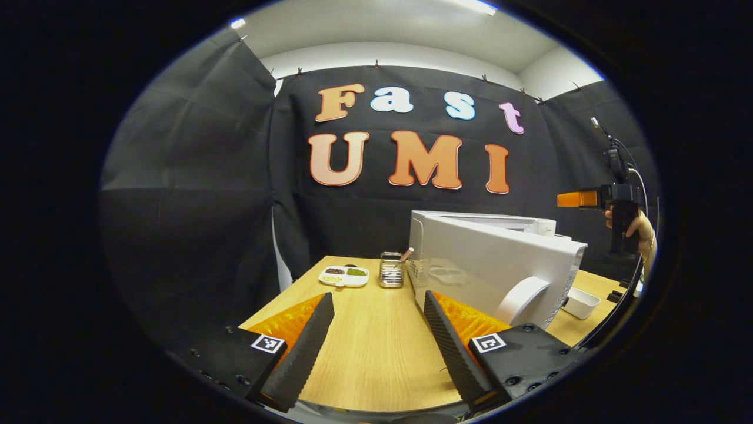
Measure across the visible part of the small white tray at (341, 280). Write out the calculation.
Actual span ~ 16.1 cm
Edge pixels: (319, 275), (369, 277)
Span in pixels = sqrt((369 - 319)**2 + (277 - 275)**2) = 50 px
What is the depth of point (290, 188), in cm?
102.0
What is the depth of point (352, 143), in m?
0.894
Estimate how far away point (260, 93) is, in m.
0.767
